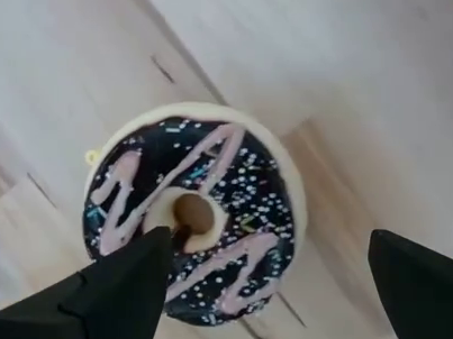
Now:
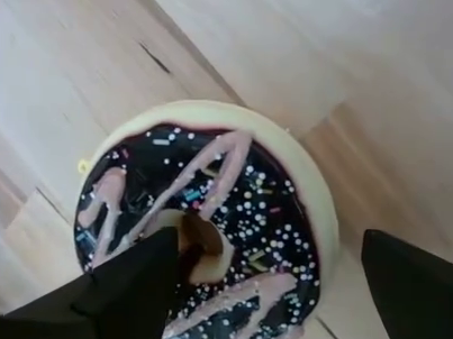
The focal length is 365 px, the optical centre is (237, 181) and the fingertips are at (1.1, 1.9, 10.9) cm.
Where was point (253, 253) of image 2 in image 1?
[244, 218]
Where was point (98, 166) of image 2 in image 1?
[114, 150]
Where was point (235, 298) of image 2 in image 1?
[227, 257]
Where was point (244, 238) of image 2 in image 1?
[237, 206]
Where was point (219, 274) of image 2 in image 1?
[213, 240]
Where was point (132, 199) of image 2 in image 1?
[143, 177]
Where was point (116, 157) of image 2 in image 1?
[132, 142]
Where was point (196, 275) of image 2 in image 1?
[190, 247]
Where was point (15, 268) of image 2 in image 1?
out of view
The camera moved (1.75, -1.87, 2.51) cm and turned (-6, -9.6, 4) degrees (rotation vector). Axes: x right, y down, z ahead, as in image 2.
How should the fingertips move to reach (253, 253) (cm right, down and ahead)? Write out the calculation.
Match in image 1: (244, 218)
Lens distortion: small
Without the rotation = (244, 218) rotated by (6, 9.6, -4) degrees = (307, 177)
Shift in y = 177 − 253 = -76 px
Pixels from centre = 177 − 181 = -4 px
Depth = (focal length × move down − pixels from centre × move ahead) / shift = (365 × (-1.87) − (-4) × 2.51) / (-76) = (-682.55 − (-10.04)) / (-76) = -672.51 / (-76) = 8.8 cm
Right of the camera = (x − centre x) × depth / focal length = (253 − 237) × 8.8 / 365 = 0.4 cm
Down from the camera = (y − centre y) × depth / focal length = (253 − 181) × 8.8 / 365 = 1.7 cm
Offset = (right, down, depth) − fingertips = (0.4, 1.7, 8.8) − (1.1, 1.9, 10.9) = (-0.7, -0.2, -2.1) cm
If I closed now, would that point be between the fingertips? yes
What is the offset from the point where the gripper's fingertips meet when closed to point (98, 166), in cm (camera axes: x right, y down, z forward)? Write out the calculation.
Match in image 1: (114, 150)
Lens distortion: small
Without the rotation = (114, 150) rotated by (6, 9.6, -4) degrees = (175, 119)
Shift in x = 175 − 98 = 77 px
Pixels from centre = 175 − 237 = -62 px
Depth = (focal length × move right − pixels from centre × move ahead) / shift = (365 × 1.75 − (-62) × 2.51) / 77 = (638.75 − (-155.62)) / 77 = 794.37 / 77 = 10.3 cm
Right of the camera = (x − centre x) × depth / focal length = (98 − 237) × 10.3 / 365 = -3.9 cm
Down from the camera = (y − centre y) × depth / focal length = (166 − 181) × 10.3 / 365 = -0.4 cm
Offset = (right, down, depth) − fingertips = (-3.9, -0.4, 10.3) − (1.1, 1.9, 10.9) = (-5.0, -2.3, -0.6) cm
If I closed now, would that point be between the fingertips? no
